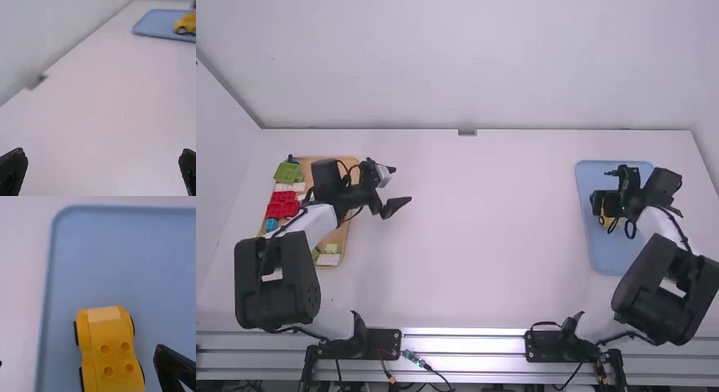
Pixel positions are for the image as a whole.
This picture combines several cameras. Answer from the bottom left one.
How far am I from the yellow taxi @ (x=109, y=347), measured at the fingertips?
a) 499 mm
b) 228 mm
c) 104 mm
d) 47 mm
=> d
